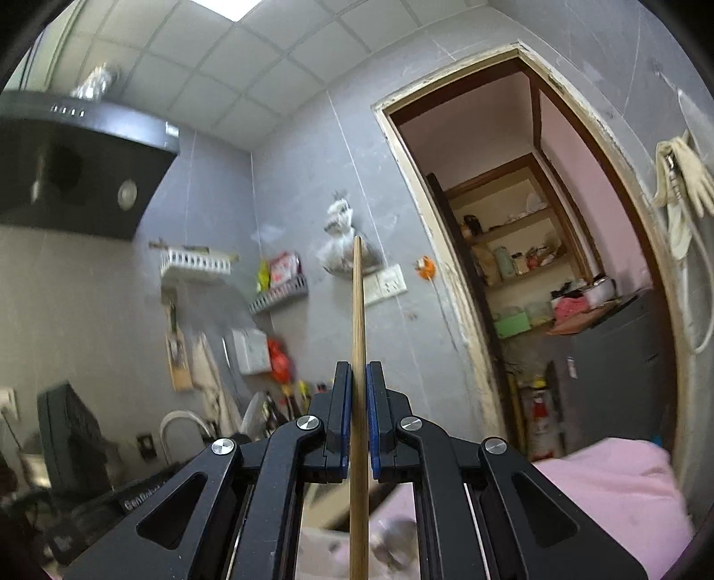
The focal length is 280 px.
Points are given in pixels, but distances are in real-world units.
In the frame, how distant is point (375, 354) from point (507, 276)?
142.7 centimetres

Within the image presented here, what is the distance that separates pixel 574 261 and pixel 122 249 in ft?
8.22

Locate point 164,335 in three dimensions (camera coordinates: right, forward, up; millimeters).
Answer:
(-620, 738, -122)

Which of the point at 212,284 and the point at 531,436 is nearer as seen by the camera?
the point at 212,284

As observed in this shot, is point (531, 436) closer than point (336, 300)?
No

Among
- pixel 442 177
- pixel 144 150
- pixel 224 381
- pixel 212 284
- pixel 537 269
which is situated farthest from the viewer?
pixel 442 177

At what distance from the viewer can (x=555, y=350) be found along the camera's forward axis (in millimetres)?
1117

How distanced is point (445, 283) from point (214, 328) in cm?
80.7

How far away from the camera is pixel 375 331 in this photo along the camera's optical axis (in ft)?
2.90

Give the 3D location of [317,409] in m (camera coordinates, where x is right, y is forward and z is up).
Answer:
(-0.013, 0.089, -0.039)

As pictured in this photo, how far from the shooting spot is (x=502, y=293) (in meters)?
1.85

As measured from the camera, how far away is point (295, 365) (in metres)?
1.07

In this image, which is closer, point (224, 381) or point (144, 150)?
point (144, 150)

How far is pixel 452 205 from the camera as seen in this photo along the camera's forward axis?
2045 millimetres

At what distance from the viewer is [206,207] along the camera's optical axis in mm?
1038

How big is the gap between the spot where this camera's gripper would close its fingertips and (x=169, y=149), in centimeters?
66.0

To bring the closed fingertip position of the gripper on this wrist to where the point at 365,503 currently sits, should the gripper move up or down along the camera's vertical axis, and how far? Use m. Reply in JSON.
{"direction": "down", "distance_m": 0.046}

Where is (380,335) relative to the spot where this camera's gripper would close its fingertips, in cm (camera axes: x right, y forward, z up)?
(8.4, 74.4, -8.3)

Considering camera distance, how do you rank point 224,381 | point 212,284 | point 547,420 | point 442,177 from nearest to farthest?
point 224,381 → point 212,284 → point 547,420 → point 442,177

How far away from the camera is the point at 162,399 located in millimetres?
654

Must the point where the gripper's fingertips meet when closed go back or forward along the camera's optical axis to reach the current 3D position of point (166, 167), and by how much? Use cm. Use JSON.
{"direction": "forward", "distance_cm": 36.9}

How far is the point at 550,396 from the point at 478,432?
1.08 m

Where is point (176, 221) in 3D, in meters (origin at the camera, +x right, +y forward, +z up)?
(-0.705, 0.889, 0.304)

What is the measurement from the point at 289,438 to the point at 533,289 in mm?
2111

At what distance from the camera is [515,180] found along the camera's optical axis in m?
1.76

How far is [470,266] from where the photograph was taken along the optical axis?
61.65 inches

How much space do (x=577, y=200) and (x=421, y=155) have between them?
1.22 m
